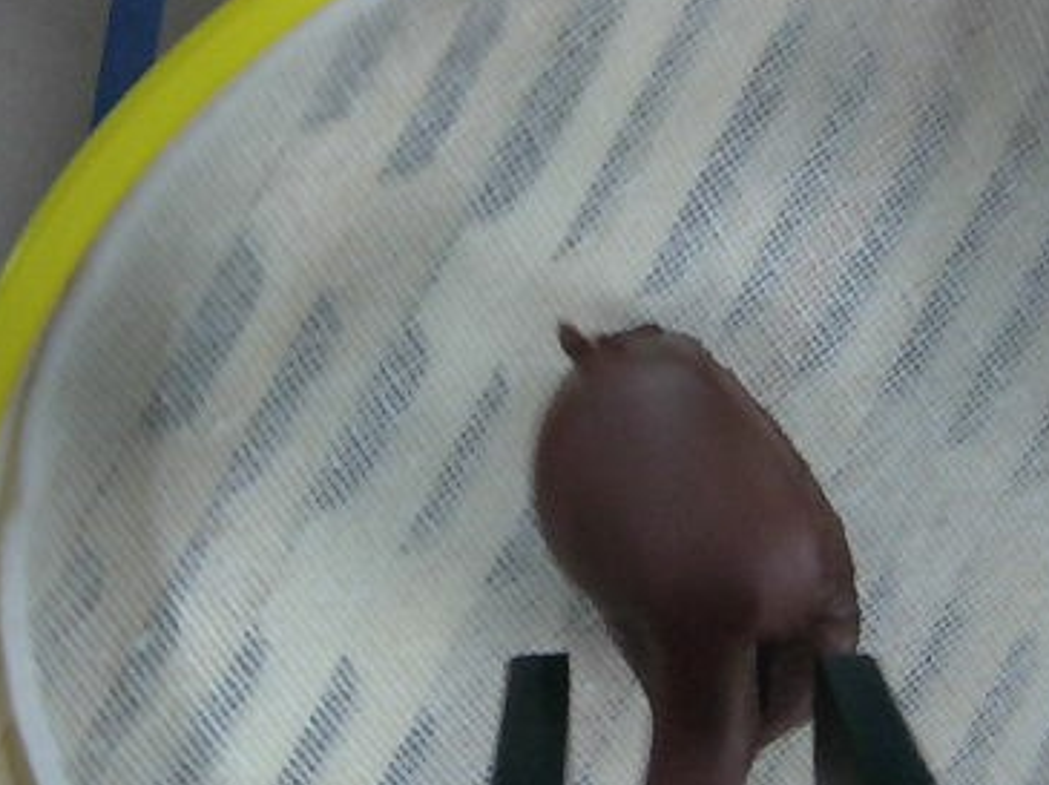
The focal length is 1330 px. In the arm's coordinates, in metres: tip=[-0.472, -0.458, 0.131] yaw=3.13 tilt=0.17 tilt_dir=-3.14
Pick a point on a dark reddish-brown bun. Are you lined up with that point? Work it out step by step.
Dark reddish-brown bun: pixel (685, 533)
Going straight down, the gripper lands at: (667, 696)
Error right in the image ≈ 0.003 m
Error up in the image ≈ 0.022 m
Image right, in the arm's axes = (cos(yaw), sin(yaw)) = (cos(3.13), sin(3.13)) = (-1.000, 0.012)
Image up, in the arm's axes = (-sin(yaw), cos(yaw)) = (-0.012, -1.000)
Move = error right * image right + error up * image up = 0.003 * (-1.000, 0.012) + 0.022 * (-0.012, -1.000) = (-0.003, -0.022) m
Goal = tip + move = (-0.472, -0.458) + (-0.003, -0.022) = (-0.475, -0.480) m
Distance to move = sqrt((-0.003)^2 + (-0.022)^2) = 0.022 m
Lined up (within 0.02 m)? 0.022 >= 0.02, so no
